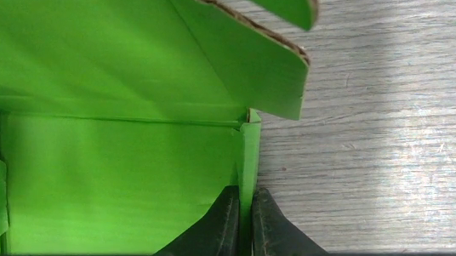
From the wrist camera view, how far is the paper box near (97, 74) from the fingertips? 72 millimetres
